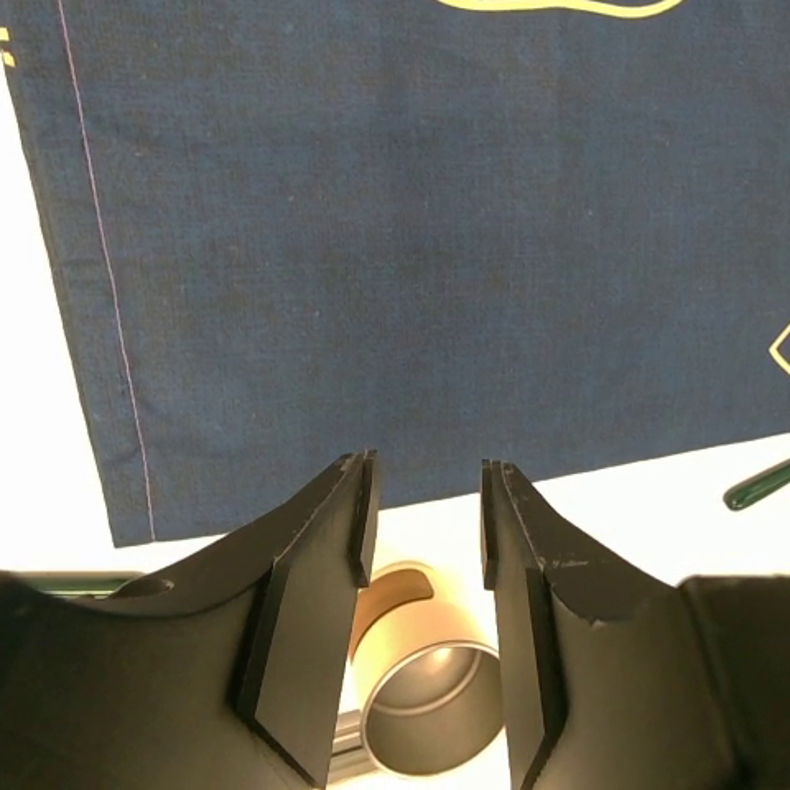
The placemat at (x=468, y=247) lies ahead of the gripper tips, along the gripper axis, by 0.183 m.
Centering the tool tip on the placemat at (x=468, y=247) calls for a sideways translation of 0.013 m right.
